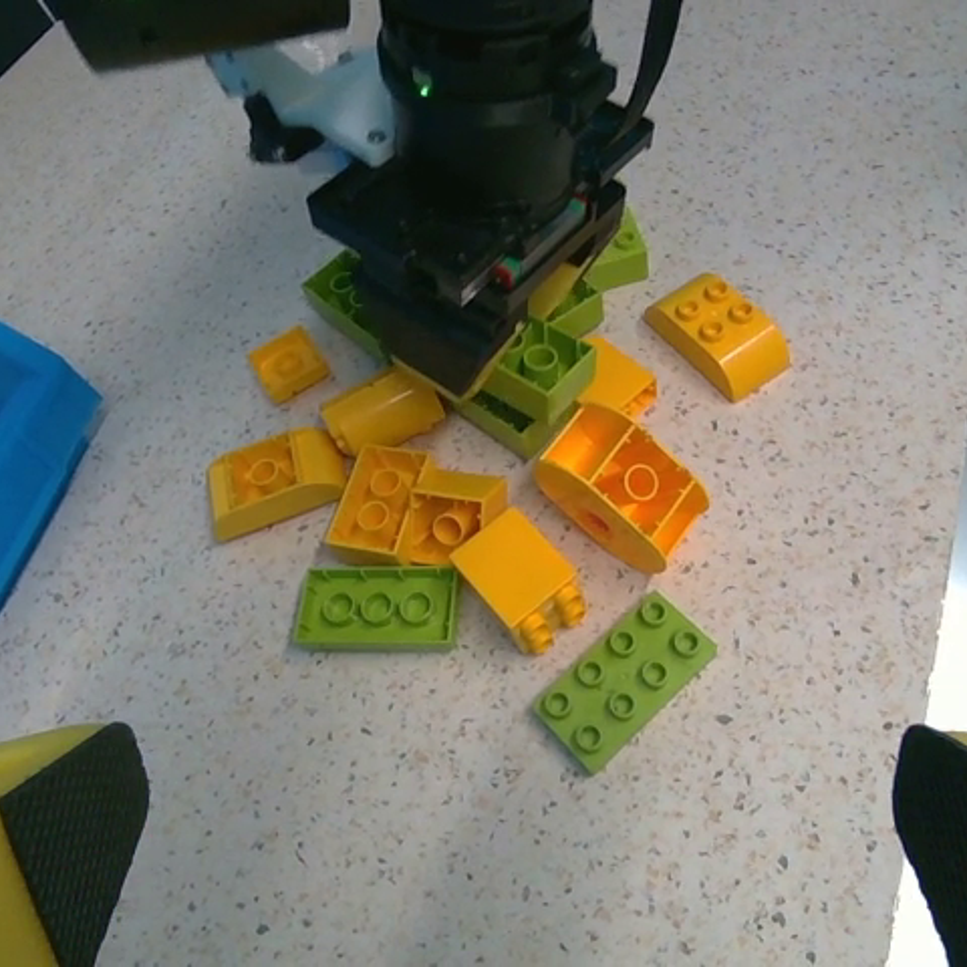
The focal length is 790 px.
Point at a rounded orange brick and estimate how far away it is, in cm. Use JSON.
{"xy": [720, 333], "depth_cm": 33.3}
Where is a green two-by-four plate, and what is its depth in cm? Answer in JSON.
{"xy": [625, 681], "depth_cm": 27.9}
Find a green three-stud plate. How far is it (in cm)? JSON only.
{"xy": [375, 607], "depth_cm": 31.3}
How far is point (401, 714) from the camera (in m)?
0.297
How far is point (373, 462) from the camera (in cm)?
33.6
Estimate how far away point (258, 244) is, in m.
0.451
